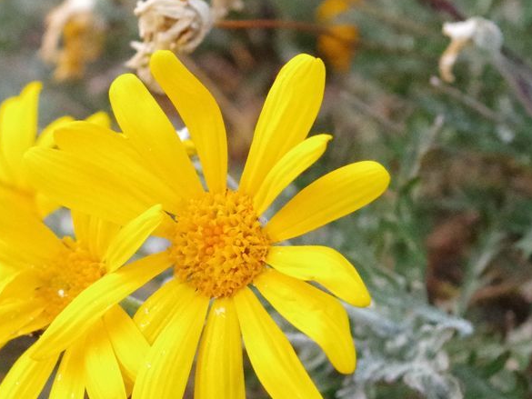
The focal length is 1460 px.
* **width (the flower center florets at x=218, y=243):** 0.5 in.
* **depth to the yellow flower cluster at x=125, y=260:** 6.5 in.
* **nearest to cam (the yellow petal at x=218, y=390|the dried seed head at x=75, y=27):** The yellow petal.
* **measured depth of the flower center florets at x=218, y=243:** 6.8 in.
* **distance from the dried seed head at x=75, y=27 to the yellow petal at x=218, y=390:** 3.1 in.
